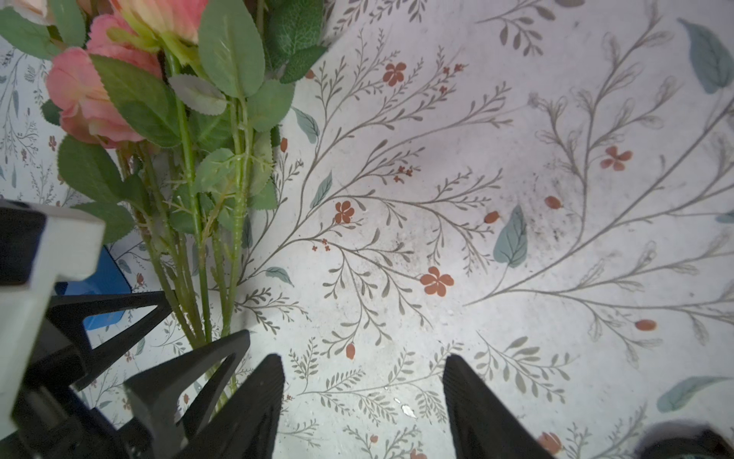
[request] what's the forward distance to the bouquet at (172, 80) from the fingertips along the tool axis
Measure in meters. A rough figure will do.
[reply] 0.09 m
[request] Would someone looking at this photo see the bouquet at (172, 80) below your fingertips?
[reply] No
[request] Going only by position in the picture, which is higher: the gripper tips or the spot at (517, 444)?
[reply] The gripper tips
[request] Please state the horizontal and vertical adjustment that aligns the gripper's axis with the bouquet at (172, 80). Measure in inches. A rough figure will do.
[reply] Left: 4 in; up: 4 in
